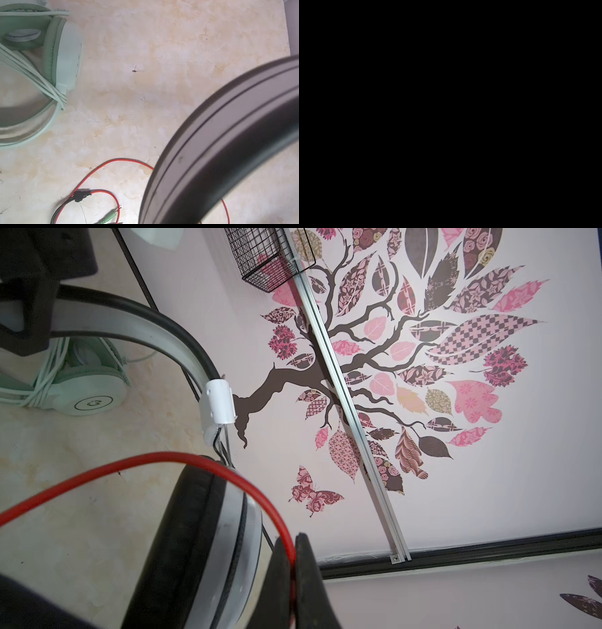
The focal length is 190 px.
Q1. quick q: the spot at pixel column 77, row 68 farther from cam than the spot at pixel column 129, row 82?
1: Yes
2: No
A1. 2

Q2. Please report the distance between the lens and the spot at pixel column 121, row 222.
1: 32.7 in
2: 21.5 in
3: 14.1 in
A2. 3

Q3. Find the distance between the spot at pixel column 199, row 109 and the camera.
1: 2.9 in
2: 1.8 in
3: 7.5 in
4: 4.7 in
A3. 1

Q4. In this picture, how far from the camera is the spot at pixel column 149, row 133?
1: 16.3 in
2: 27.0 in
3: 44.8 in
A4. 1

